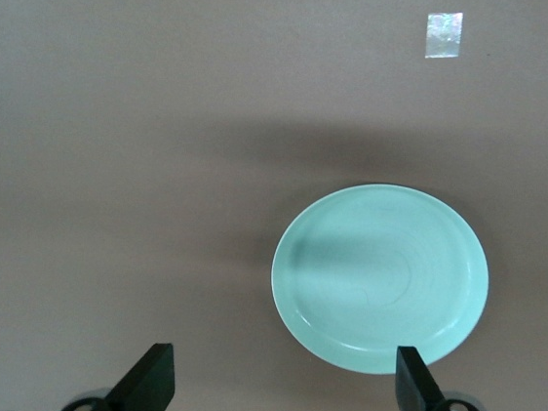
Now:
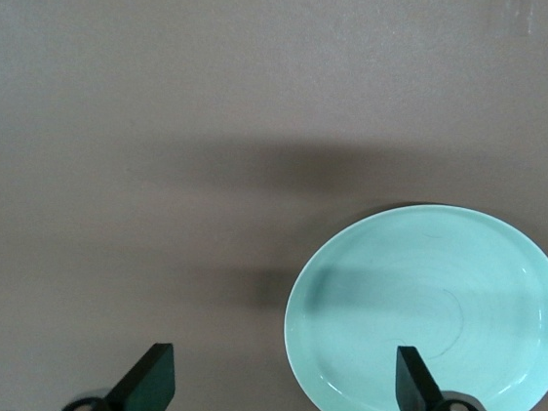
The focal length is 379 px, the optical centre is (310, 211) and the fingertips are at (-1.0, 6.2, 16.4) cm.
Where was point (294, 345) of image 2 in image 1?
[279, 292]
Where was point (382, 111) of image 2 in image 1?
[348, 111]
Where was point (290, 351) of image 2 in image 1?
[276, 297]
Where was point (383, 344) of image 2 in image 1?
[350, 292]
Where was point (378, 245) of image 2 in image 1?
[345, 215]
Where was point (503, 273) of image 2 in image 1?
[441, 239]
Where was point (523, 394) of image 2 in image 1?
[454, 334]
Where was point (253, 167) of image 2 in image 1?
[247, 147]
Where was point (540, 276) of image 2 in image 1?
[467, 242]
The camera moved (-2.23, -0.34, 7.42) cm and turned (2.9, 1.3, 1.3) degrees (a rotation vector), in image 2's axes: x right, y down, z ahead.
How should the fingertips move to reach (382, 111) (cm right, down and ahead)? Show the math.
Same point in image 1: (348, 111)
Lens distortion: small
Corrected for the turn = (348, 111) rotated by (-2.9, -1.3, -1.3) degrees = (337, 131)
Parallax in x = 337 - 382 = -45 px
Pixels from centre = 337 - 310 = 27 px
Depth = (focal length · move right - pixels from centre · move ahead) / parallax = (379 · (-2.23) - 27 · 7.42) / (-45) = (-845.17 - 200.34) / (-45) = -1045.51 / (-45) = 23.2 cm
Right of the camera = (x - centre x) · depth / focal length = (382 - 310) · 23.2 / 379 = 4.4 cm
Down from the camera = (y - centre y) · depth / focal length = (111 - 211) · 23.2 / 379 = -6.1 cm
From the fingertips = (right, down, depth) - fingertips = (4.4, -6.1, 23.2) - (-1.0, 6.2, 16.4) = (5.4, -12.3, 6.8) cm
Between the fingers? no
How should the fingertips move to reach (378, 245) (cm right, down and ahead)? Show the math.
Same point in image 1: (345, 215)
Lens distortion: small
Corrected for the turn = (345, 215) rotated by (-2.9, -1.3, -1.3) degrees = (337, 233)
Parallax in x = 337 - 378 = -41 px
Pixels from centre = 337 - 310 = 27 px
Depth = (focal length · move right - pixels from centre · move ahead) / parallax = (379 · (-2.23) - 27 · 7.42) / (-41) = (-845.17 - 200.34) / (-41) = -1045.51 / (-41) = 25.5 cm
Right of the camera = (x - centre x) · depth / focal length = (378 - 310) · 25.5 / 379 = 4.6 cm
Down from the camera = (y - centre y) · depth / focal length = (245 - 211) · 25.5 / 379 = 2.3 cm
From the fingertips = (right, down, depth) - fingertips = (4.6, 2.3, 25.5) - (-1.0, 6.2, 16.4) = (5.6, -3.9, 9.1) cm
Between the fingers? no
